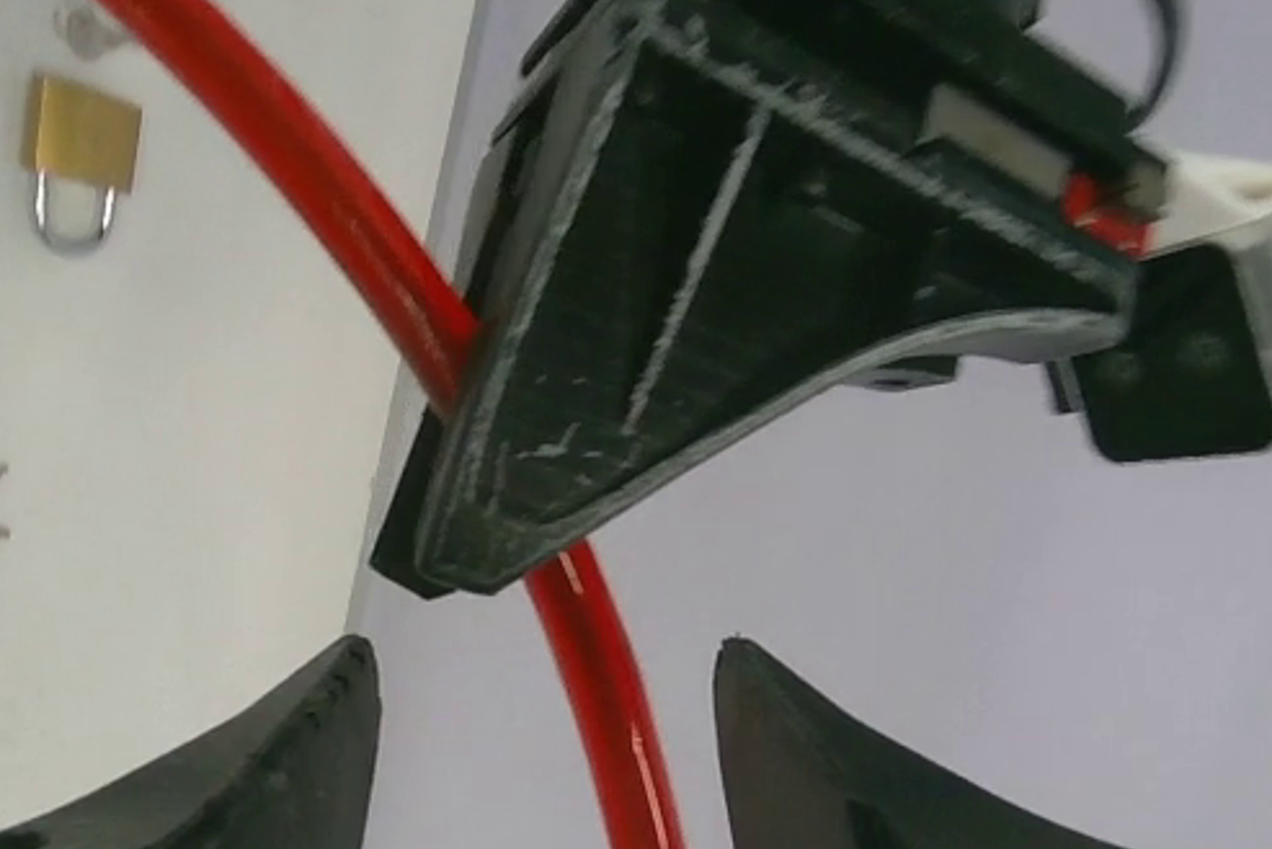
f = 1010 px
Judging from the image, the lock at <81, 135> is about 73 mm long.
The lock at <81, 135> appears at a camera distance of 430 mm.
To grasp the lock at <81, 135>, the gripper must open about 46 mm.
